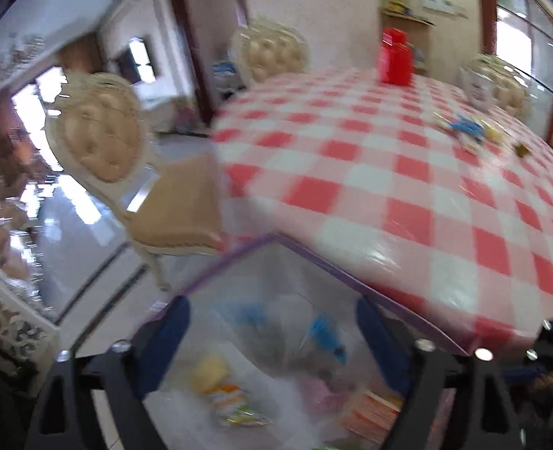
What's the distance from my viewpoint to the red box at (395, 56)? Roughly is fine.
Answer:
It's 593 mm away.
Can you tell how far the red-and-white checked tablecloth at (388, 158) is from the camera? Roughly is fine.
Answer:
It's about 307 mm away.
How far back is point (454, 323) relative to point (123, 363), as seen by the camera? Roughly is fine.
Answer:
82 mm.
How far off is the red-and-white checked tablecloth at (388, 158) from the red box at (395, 56)? Roughly is fine.
Answer:
Looks like 641 mm.
Which has the lower depth value, point (116, 255) or point (261, 236)?
Answer:
Point (261, 236) is closer.
Is distance camera to point (268, 51) smaller than 2000 mm? True or false?
Answer:
true
Can you tell how far point (281, 421) is from the camera? Roughly is fine.
Answer:
About 184 mm from the camera.
